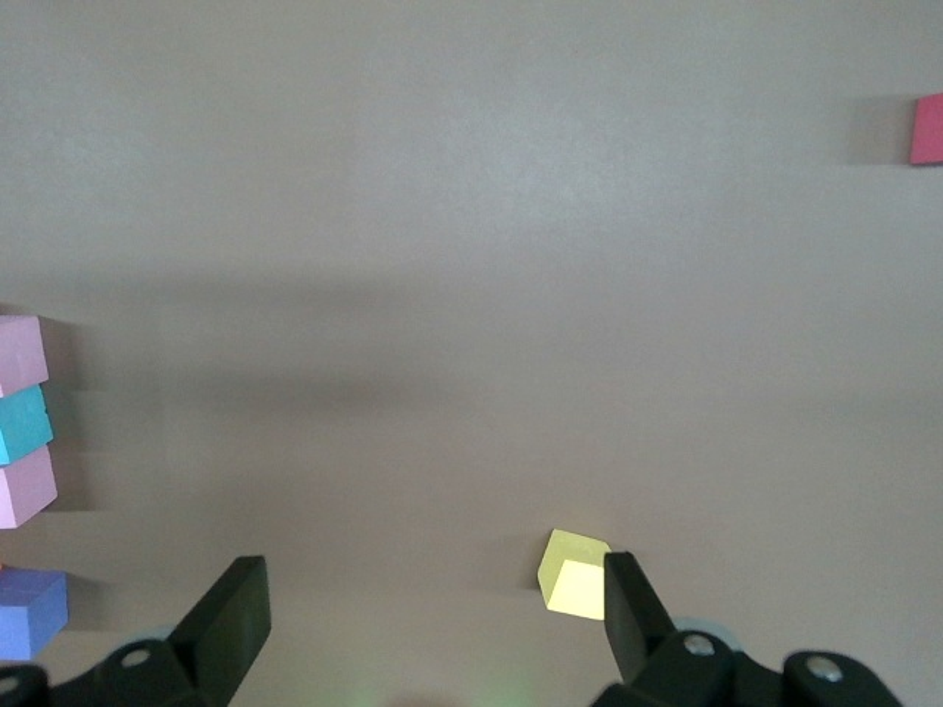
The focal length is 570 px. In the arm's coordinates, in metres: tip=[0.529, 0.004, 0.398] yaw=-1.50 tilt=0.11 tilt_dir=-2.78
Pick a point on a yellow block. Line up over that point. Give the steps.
Yellow block: pixel (570, 566)
Where the gripper would land: (445, 324)
Offset right in the picture ~ 0.119 m
Offset up in the picture ~ -0.235 m
Picture right, in the arm's axes = (cos(yaw), sin(yaw)) = (cos(-1.50), sin(-1.50)) = (0.071, -0.997)
Picture up, in the arm's axes = (-sin(yaw), cos(yaw)) = (0.997, 0.071)
Move = offset right * picture right + offset up * picture up = 0.119 * (0.071, -0.997) + (-0.235) * (0.997, 0.071) = (-0.226, -0.135) m
Target = tip + move = (0.529, 0.004) + (-0.226, -0.135) = (0.303, -0.131) m
Distance to move = sqrt((-0.226)**2 + (-0.135)**2) = 0.263 m
Lined up to begin with (within 0.02 m)? 0.263 >= 0.02, so no
